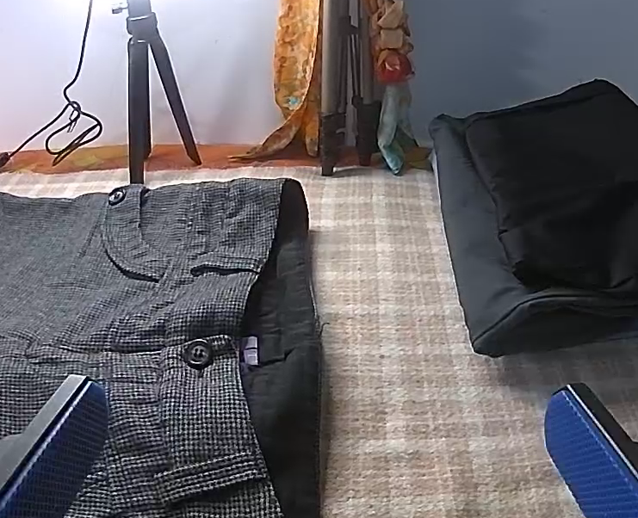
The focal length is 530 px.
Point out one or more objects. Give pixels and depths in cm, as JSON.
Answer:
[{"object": "orange scarf", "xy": [309, 17], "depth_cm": 49.3}, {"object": "pants", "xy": [42, 318], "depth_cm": 33.5}]

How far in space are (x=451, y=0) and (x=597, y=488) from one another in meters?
0.54

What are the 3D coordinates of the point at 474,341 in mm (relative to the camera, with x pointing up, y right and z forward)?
(-52, 97, 321)

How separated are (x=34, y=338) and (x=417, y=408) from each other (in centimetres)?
24.5

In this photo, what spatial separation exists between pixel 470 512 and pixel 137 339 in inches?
8.69

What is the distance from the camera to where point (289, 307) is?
0.35 m

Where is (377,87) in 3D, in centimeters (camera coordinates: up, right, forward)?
(17.4, 6.0, 52.3)

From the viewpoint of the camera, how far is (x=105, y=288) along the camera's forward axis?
375 millimetres

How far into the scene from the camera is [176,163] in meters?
0.57

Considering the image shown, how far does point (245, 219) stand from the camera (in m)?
0.42

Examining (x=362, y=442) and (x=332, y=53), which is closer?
(x=362, y=442)

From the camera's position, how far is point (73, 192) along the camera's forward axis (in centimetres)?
52.8

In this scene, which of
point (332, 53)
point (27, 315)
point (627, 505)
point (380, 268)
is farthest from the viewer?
point (332, 53)

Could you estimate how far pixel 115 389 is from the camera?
0.28 meters

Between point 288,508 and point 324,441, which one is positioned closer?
point 288,508

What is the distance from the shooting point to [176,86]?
0.53 metres

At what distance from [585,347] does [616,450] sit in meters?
0.29

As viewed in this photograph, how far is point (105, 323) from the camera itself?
33.4 cm
